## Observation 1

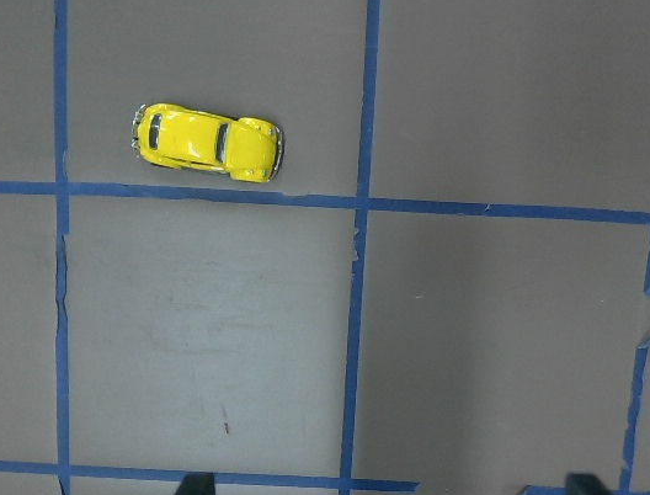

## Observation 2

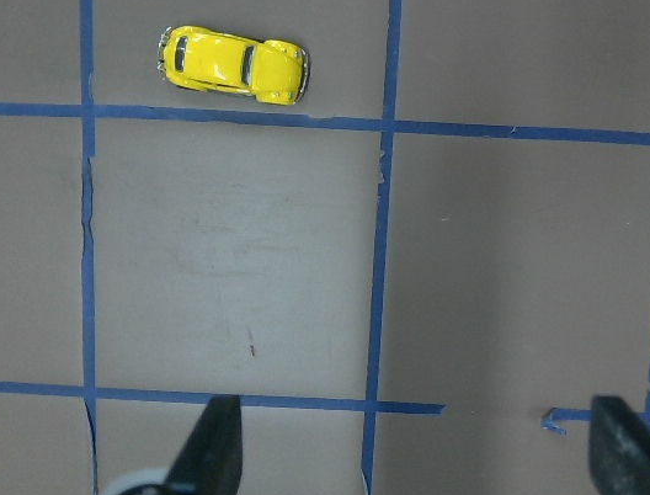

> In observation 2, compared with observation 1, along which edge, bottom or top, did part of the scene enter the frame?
bottom
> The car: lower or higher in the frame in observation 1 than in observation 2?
lower
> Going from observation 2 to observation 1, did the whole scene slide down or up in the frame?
down
